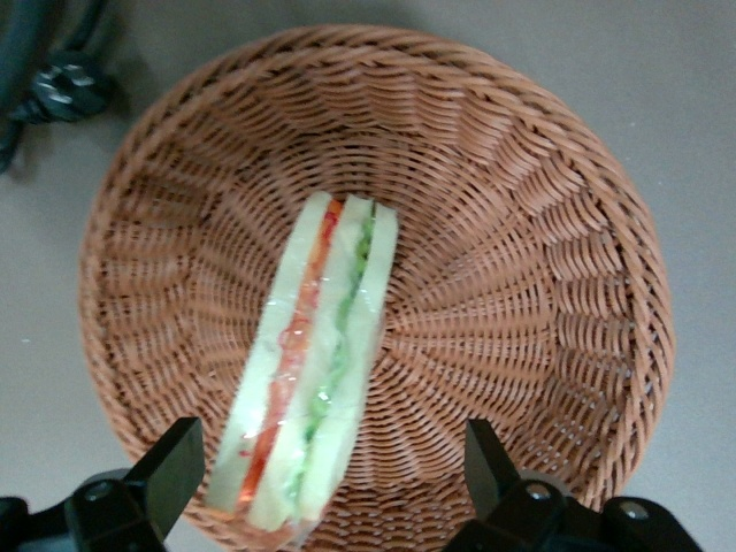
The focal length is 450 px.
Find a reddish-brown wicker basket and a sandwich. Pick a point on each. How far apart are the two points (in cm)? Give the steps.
Reddish-brown wicker basket: at (542, 288), depth ≈ 23.3 cm
Sandwich: at (314, 370), depth ≈ 17.7 cm
Difference across the image ≈ 11.6 cm
Depth difference = 23.3 − 17.7 = 5.6 cm
Total distance = √(difference across the image² + depth difference²) = √(11.6² + 5.6²) = 12.9 cm
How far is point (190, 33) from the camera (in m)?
0.249
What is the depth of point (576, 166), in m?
0.183
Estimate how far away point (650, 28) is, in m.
0.213
